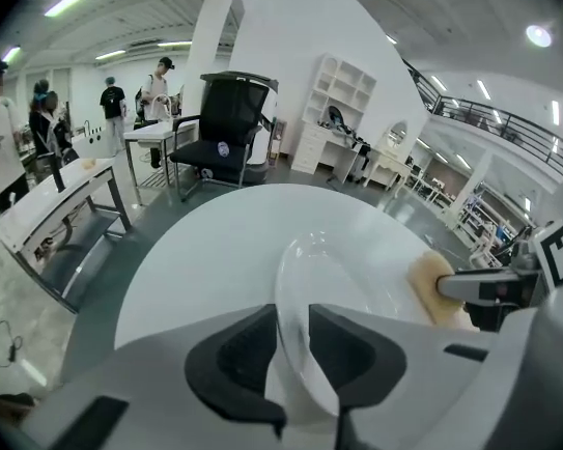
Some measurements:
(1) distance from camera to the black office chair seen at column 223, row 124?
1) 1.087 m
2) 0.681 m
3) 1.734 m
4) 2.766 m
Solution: 1) 1.087 m
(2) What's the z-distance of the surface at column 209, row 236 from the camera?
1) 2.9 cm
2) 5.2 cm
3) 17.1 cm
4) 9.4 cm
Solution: 3) 17.1 cm
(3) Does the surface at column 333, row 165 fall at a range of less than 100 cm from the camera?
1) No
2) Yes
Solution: 1) No
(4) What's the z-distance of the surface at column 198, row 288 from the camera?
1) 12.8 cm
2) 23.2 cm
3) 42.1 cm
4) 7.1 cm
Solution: 1) 12.8 cm
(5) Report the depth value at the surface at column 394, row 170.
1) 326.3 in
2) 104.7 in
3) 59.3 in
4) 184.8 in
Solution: 2) 104.7 in
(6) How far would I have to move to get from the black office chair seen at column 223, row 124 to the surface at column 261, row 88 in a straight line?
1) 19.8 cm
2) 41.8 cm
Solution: 2) 41.8 cm
